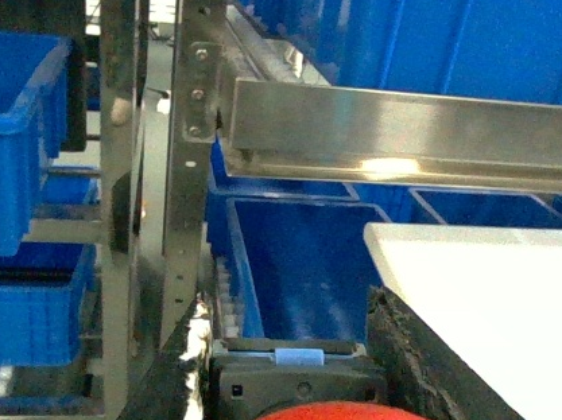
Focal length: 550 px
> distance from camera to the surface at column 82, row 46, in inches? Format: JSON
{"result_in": 30.4}
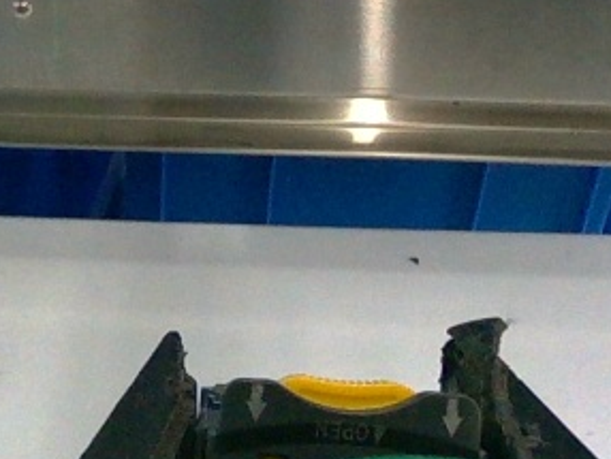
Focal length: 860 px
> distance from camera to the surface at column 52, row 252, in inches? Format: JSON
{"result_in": 18.6}
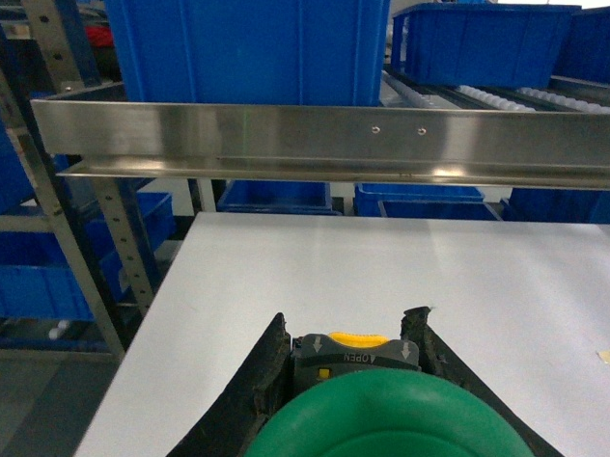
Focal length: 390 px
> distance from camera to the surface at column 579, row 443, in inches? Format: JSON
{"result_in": 12.9}
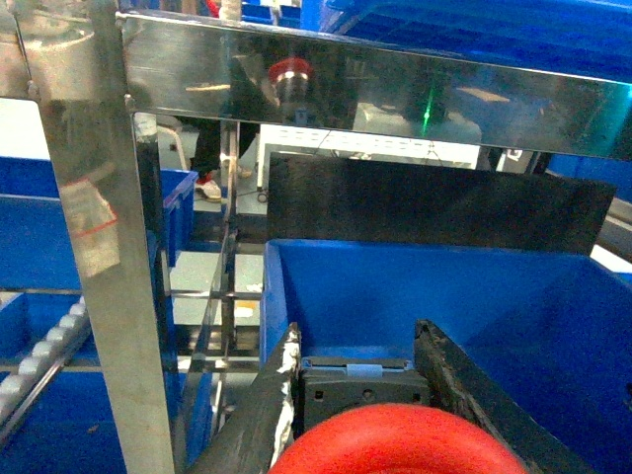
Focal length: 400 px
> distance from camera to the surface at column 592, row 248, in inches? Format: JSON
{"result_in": 23.0}
